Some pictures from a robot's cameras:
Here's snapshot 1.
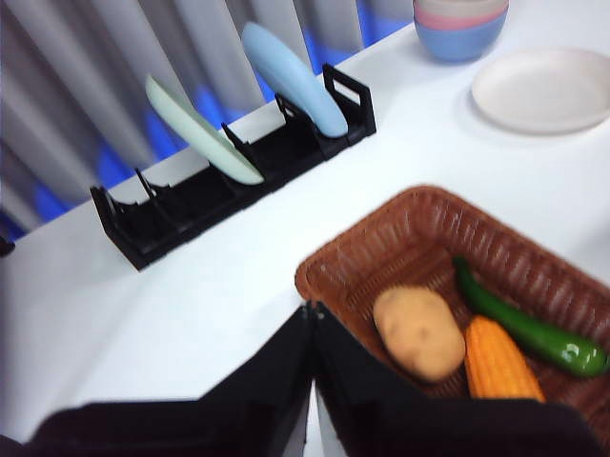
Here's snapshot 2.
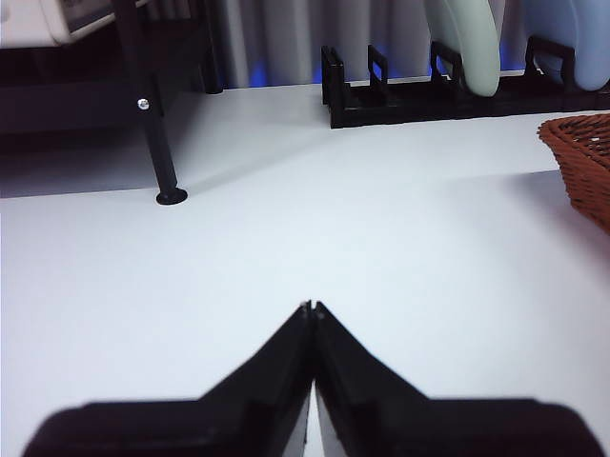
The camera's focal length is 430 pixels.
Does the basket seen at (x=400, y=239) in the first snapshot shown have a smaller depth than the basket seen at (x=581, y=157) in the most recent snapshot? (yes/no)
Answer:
No.
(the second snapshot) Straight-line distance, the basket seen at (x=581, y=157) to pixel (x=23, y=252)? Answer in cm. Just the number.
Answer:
43.7
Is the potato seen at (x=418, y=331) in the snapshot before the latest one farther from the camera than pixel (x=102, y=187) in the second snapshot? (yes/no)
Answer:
No.
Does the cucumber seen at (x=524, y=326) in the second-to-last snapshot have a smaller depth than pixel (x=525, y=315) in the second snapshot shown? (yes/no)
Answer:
No.
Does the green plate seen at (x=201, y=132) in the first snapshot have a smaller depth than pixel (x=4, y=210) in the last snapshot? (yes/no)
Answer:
No.
